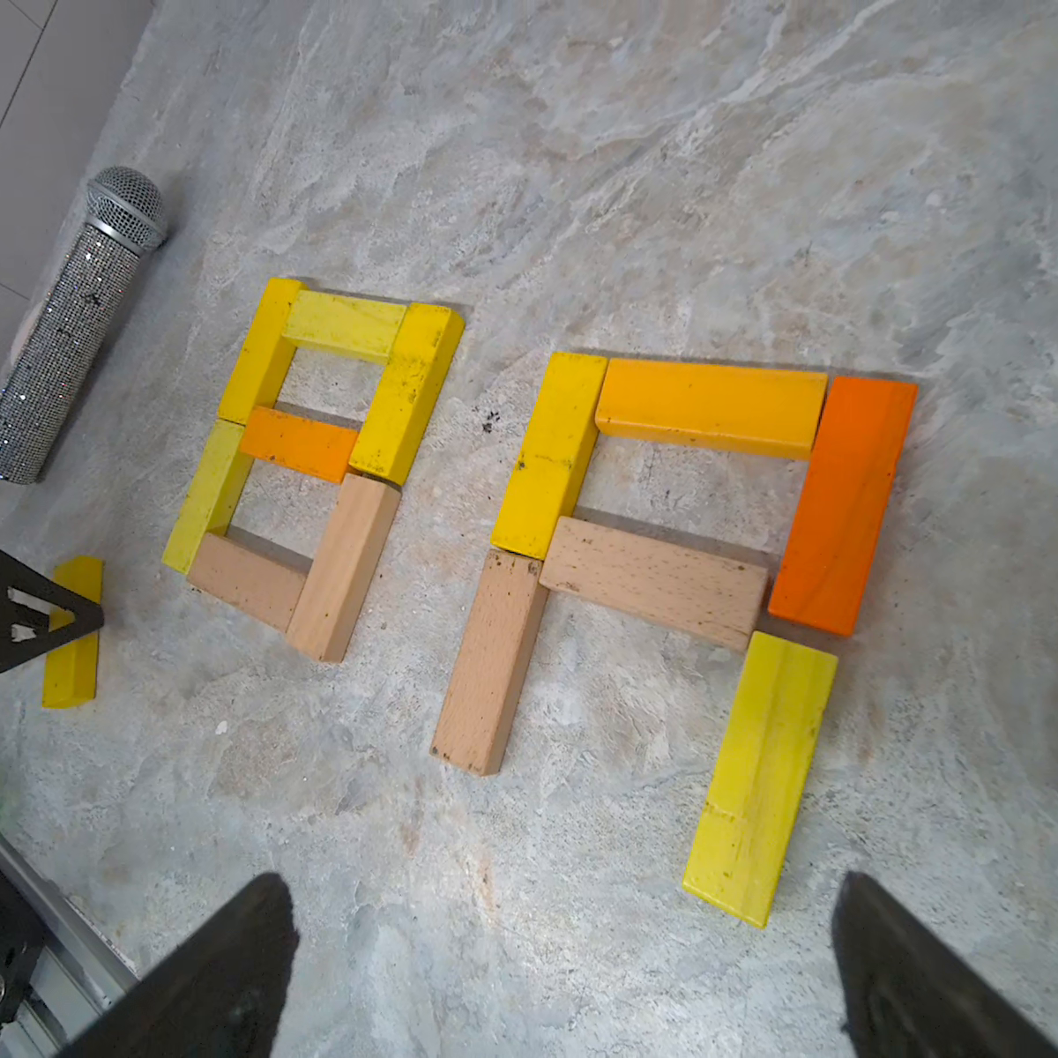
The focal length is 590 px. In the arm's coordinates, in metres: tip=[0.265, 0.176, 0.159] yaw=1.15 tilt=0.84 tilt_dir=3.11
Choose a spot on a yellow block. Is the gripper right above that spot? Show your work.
Yellow block: pixel (763, 762)
Going straight down, the gripper lands at: (702, 819)
Offset right in the image: about 0.022 m
Offset up in the image: about 0.019 m
Image right, in the arm's axes = (cos(yaw), sin(yaw)) = (cos(1.15), sin(1.15)) = (0.408, 0.913)
Image up, in the arm's axes = (-sin(yaw), cos(yaw)) = (-0.913, 0.408)
Move = offset right * image right + offset up * image up = 0.022 * (0.408, 0.913) + 0.019 * (-0.913, 0.408) = (-0.008, 0.028) m
Goal = tip + move = (0.265, 0.176) + (-0.008, 0.028) = (0.257, 0.204) m
Distance to move = sqrt((-0.008)^2 + 0.028^2) = 0.029 m
Lined up (within 0.02 m)? 0.029 >= 0.02, so no
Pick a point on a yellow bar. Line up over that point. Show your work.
Yellow bar: pixel (704, 406)
Going straight down, the gripper lands at: (702, 819)
Offset right in the image: about 0.011 m
Offset up in the image: about 0.151 m
Image right, in the arm's axes = (cos(yaw), sin(yaw)) = (cos(1.15), sin(1.15)) = (0.408, 0.913)
Image up, in the arm's axes = (-sin(yaw), cos(yaw)) = (-0.913, 0.408)
Move = offset right * image right + offset up * image up = 0.011 * (0.408, 0.913) + 0.151 * (-0.913, 0.408) = (-0.133, 0.072) m
Goal = tip + move = (0.265, 0.176) + (-0.133, 0.072) = (0.132, 0.248) m
Distance to move = sqrt((-0.133)^2 + 0.072^2) = 0.151 m
Lined up to begin with (within 0.02 m)? 0.151 >= 0.02, so no
